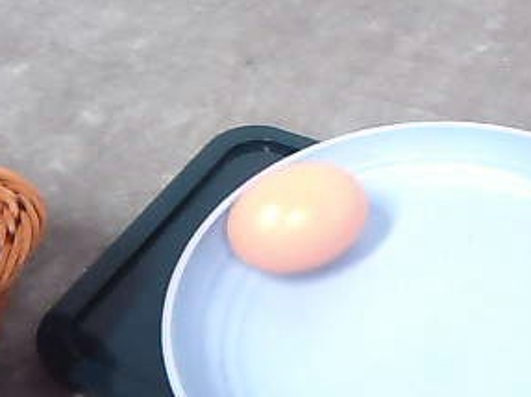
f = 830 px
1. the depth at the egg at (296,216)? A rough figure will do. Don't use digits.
Three hundred seventeen millimetres
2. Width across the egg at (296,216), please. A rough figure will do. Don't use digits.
Fifty-nine millimetres
